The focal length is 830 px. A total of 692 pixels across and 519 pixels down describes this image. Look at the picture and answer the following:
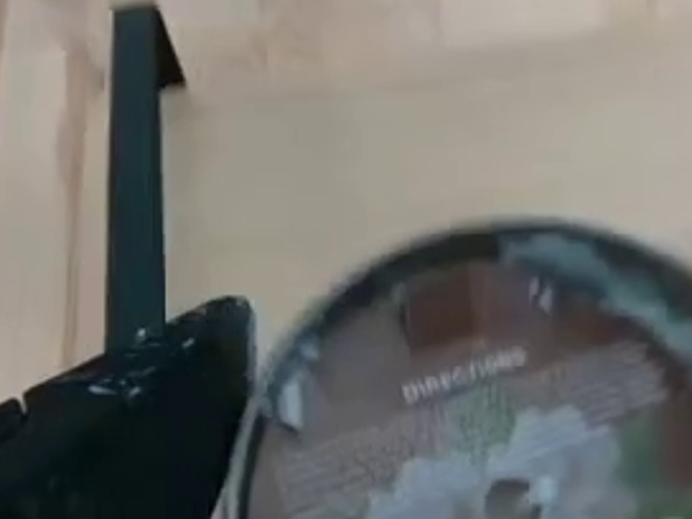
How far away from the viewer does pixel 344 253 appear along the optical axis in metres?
0.22

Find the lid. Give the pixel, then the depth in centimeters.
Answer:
(527, 464), 11.6 centimeters

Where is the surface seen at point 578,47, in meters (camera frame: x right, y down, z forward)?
(0.072, -0.066, 0.245)

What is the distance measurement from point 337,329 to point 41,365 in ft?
0.93

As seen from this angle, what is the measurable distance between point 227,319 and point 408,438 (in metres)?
0.03

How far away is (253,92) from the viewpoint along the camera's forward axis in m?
0.24

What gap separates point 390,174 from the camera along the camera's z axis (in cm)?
22.8

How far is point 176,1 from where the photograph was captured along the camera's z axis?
0.47 metres

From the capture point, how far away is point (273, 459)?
112 mm

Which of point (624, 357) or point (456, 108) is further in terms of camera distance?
point (456, 108)

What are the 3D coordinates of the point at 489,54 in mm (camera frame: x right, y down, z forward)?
(44, -63, 246)

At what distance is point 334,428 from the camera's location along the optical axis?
0.12 metres

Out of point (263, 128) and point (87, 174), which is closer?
point (263, 128)

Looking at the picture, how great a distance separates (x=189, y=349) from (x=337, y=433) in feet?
0.10

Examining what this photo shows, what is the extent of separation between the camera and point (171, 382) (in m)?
0.09

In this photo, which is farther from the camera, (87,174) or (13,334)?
(87,174)

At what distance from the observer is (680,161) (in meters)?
0.22

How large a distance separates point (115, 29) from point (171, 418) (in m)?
0.15
